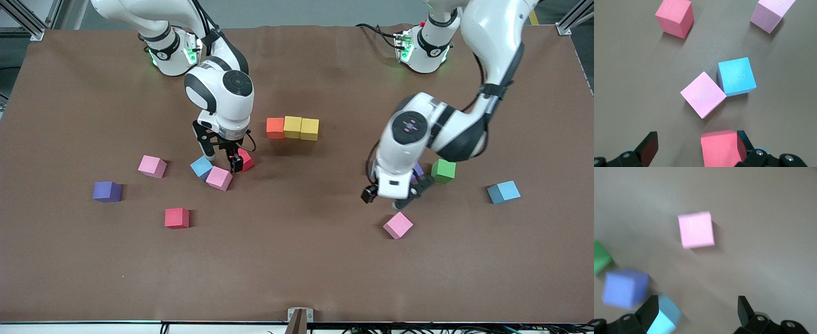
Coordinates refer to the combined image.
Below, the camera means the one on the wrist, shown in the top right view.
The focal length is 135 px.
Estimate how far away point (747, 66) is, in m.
0.252
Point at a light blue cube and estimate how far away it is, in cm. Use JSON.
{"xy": [737, 76], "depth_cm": 24.9}
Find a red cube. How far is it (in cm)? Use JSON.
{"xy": [721, 148], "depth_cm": 22.5}
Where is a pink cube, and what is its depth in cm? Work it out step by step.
Location: (702, 99)
Endpoints: (691, 106), (716, 83)
Size in pixels = sqrt((716 - 691)^2 + (106 - 83)^2) = 34 px
Actual size ≈ 6.0 cm
Depth = focal length * actual size / size in pixels = 135 * 6.0 / 34 = 23.8 cm
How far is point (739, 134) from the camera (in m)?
0.139
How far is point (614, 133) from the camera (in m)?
0.290
